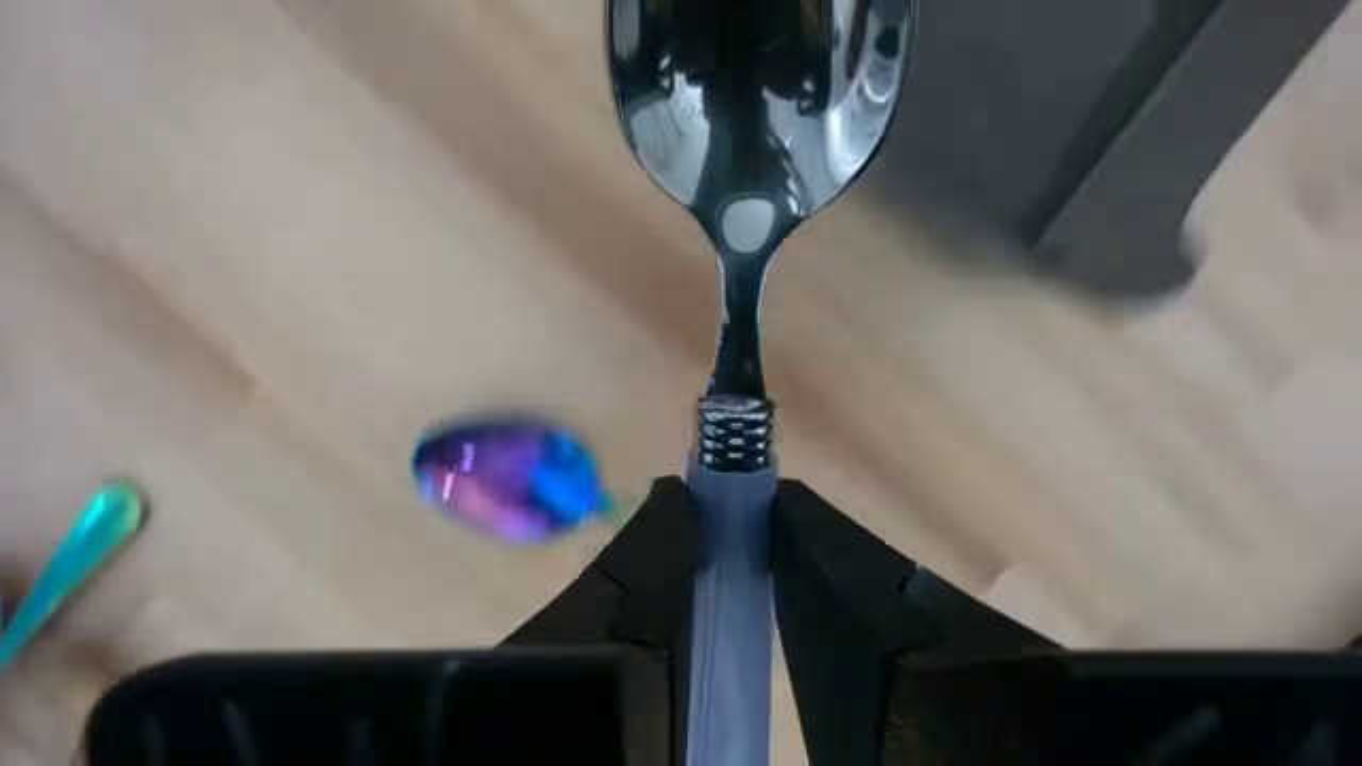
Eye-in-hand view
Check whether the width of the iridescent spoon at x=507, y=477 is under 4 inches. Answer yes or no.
Yes.

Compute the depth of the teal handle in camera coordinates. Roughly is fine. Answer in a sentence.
The distance between the camera and the teal handle comes out to 10 inches.

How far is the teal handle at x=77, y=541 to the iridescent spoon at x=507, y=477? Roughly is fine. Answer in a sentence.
The real-world distance between the teal handle and the iridescent spoon at x=507, y=477 is approximately 7 inches.

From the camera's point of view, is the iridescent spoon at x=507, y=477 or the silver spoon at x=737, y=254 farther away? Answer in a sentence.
Comparing how far the silver spoon at x=737, y=254 and the iridescent spoon at x=507, y=477 are from the camera, the farther is the iridescent spoon.

